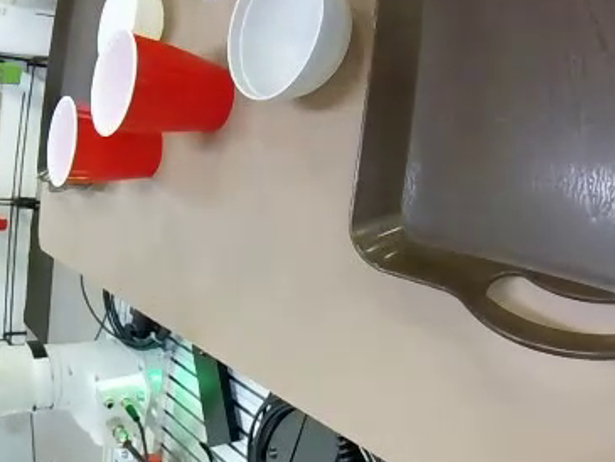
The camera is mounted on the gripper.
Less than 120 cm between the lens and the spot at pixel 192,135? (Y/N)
Y.
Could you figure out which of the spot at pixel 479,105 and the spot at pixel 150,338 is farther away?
The spot at pixel 150,338 sits farther back.
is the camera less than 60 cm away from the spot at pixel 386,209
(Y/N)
Y.
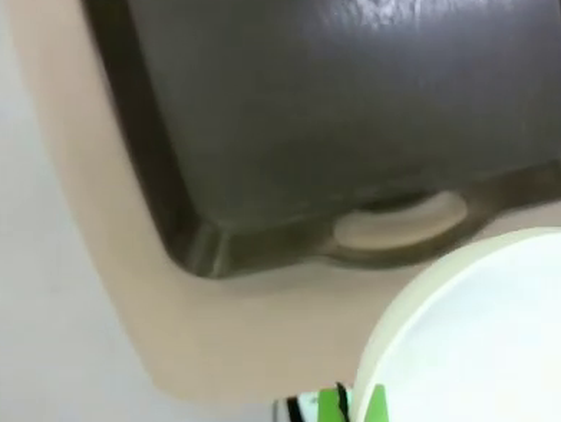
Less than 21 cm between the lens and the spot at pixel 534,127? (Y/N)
N.
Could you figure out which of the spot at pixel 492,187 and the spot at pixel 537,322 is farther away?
The spot at pixel 492,187 sits farther back.
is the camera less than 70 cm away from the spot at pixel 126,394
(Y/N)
N.
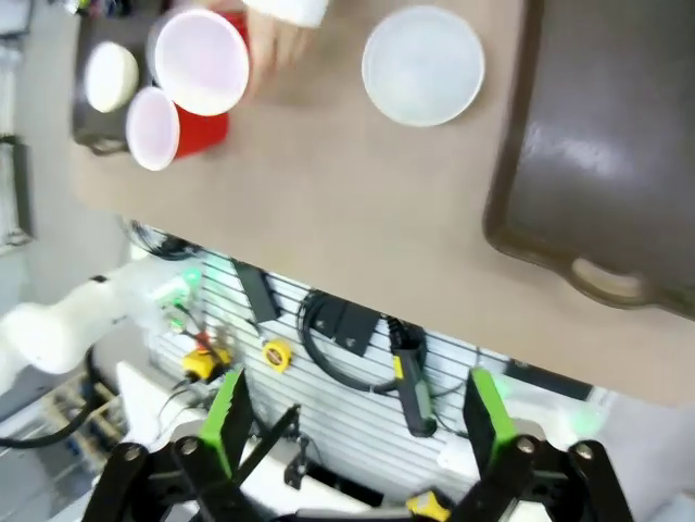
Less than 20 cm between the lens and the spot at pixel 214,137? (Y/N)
N.
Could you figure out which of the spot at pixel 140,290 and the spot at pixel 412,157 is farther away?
The spot at pixel 140,290 sits farther back.
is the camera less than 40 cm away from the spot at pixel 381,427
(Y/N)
N.
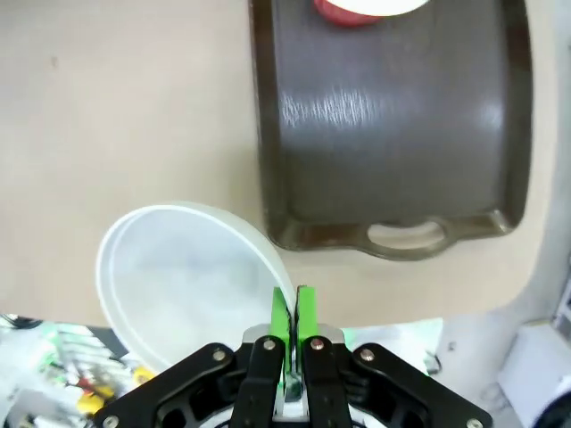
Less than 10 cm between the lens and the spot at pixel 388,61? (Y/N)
N.
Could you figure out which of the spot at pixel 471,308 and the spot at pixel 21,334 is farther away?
The spot at pixel 21,334 sits farther back.
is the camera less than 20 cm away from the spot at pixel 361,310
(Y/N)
N.
